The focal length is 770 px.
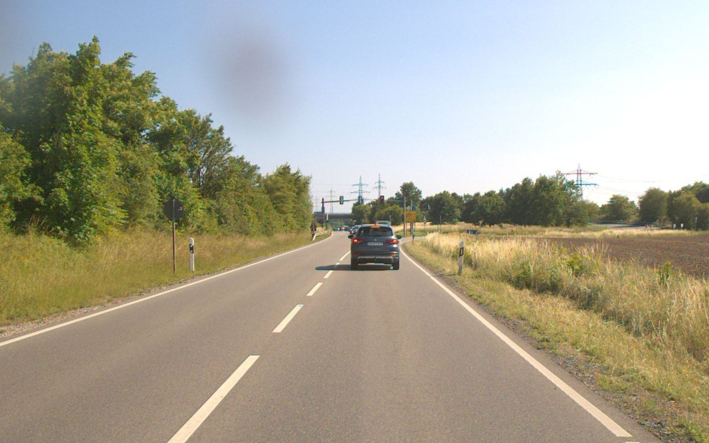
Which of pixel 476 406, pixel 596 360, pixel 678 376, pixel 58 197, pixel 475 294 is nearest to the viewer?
pixel 476 406

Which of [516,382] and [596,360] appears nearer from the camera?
[516,382]

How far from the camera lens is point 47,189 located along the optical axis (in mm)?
24631

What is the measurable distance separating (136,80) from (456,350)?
28505 millimetres

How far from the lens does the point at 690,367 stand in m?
8.65

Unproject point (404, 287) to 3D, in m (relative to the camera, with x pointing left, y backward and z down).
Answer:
(-1.24, -19.38, 1.59)

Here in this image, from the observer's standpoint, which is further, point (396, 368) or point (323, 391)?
point (396, 368)

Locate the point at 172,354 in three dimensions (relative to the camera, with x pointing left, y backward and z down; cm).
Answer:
(216, -931, 150)

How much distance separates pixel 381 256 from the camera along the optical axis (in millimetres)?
27232

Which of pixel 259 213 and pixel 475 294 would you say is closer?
pixel 475 294

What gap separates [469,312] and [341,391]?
722cm

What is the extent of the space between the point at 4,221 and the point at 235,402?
1568cm

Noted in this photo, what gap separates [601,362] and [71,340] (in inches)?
266

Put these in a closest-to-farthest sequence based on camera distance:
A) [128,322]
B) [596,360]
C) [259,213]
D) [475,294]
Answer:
[596,360]
[128,322]
[475,294]
[259,213]

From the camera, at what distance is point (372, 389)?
732 cm

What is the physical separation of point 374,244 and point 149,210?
1047 centimetres

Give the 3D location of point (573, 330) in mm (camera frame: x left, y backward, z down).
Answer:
(-3236, -11309, 1530)

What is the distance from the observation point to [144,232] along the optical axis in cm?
3270

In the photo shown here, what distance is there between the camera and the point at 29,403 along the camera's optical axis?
676 centimetres

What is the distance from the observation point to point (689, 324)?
10888 mm

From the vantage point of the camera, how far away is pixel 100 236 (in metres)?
26.7

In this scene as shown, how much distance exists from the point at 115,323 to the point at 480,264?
1912 centimetres

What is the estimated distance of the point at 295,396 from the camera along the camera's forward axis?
7.02m
